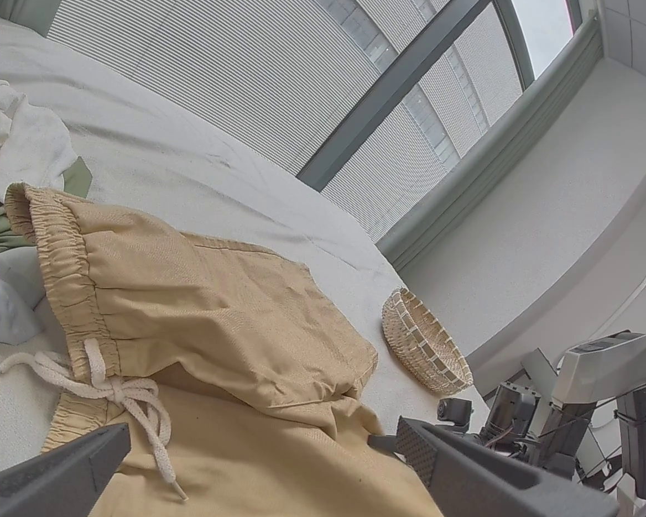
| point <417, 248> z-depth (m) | 2.01 |
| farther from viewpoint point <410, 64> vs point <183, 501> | point <410, 64> |
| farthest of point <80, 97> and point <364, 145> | point <364, 145> |
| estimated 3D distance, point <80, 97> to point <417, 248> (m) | 1.98 |
